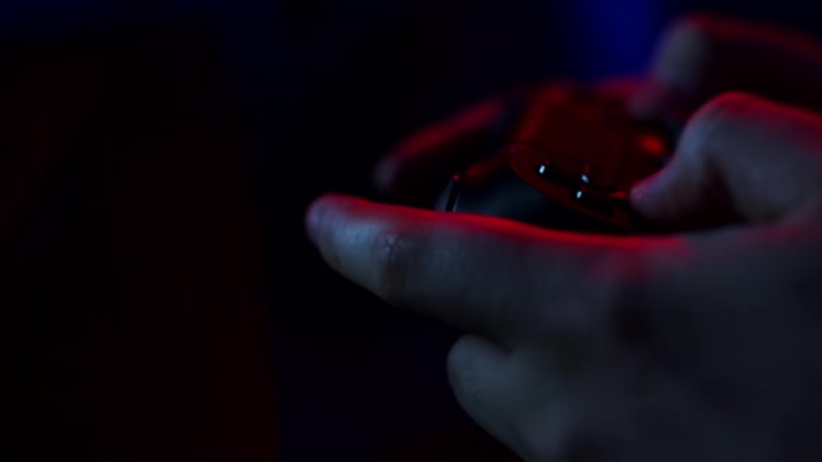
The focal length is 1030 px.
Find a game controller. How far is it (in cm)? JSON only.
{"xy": [566, 163], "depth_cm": 24.9}
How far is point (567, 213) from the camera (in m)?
0.23
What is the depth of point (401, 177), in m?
0.33
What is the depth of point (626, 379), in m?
0.18
